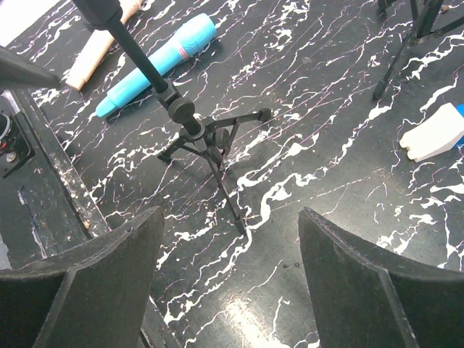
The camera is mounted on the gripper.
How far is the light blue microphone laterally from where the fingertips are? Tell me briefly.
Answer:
Looks like 0.056 m left.
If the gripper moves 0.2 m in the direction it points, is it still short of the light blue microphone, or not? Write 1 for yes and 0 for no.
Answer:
1
